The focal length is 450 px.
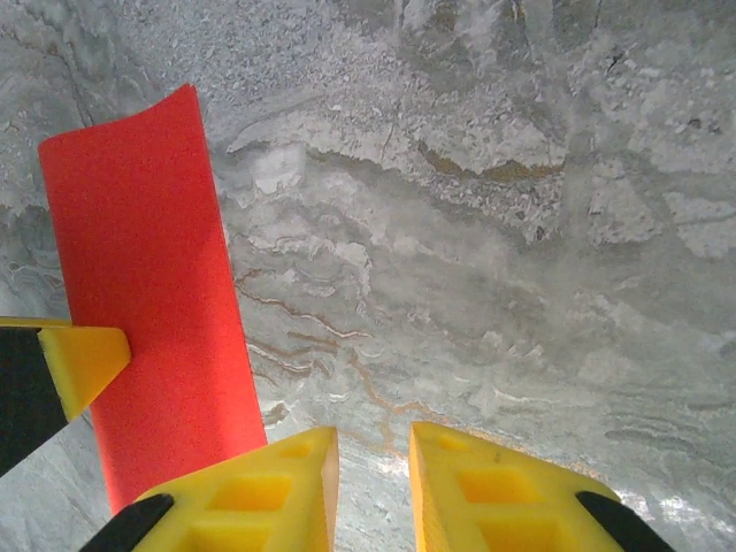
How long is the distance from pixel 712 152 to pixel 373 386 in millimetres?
107

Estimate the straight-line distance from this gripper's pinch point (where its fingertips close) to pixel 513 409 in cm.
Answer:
4.7

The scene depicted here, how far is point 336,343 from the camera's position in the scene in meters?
0.151

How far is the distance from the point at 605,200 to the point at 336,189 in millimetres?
79

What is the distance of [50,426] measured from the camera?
6.14 inches

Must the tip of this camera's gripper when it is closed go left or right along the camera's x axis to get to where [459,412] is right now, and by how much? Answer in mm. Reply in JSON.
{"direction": "right", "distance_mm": 25}

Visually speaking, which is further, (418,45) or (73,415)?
(73,415)

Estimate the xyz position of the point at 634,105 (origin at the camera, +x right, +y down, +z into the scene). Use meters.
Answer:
(0.060, -0.039, 0.101)

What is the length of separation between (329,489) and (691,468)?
0.271 feet

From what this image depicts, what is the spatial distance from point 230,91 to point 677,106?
0.470 feet

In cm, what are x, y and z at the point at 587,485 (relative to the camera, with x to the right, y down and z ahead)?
(3.2, 3.1, 6.5)

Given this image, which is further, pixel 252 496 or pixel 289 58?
pixel 289 58

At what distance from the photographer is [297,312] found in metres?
0.159

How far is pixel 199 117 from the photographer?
17.9 cm

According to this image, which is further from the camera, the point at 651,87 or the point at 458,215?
the point at 458,215

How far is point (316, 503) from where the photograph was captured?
0.219ft

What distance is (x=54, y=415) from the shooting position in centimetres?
15.7

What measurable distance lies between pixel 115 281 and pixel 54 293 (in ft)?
0.240

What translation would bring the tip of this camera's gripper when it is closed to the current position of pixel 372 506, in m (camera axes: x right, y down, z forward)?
(0.000, 0.041, 0.054)

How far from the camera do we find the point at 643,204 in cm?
10.2

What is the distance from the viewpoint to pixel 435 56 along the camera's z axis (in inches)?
4.94

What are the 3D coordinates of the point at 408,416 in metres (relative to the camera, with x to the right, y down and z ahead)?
(0.012, 0.043, 0.138)

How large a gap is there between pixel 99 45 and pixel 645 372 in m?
0.259

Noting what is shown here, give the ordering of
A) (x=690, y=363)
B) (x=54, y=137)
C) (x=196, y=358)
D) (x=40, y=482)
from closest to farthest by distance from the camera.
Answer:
(x=690, y=363) → (x=196, y=358) → (x=54, y=137) → (x=40, y=482)

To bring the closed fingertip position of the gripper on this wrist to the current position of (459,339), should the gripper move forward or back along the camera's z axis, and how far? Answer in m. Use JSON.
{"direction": "forward", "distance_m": 0.034}

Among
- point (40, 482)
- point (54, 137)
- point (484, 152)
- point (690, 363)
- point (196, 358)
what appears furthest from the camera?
point (40, 482)

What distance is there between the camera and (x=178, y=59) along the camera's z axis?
0.601ft
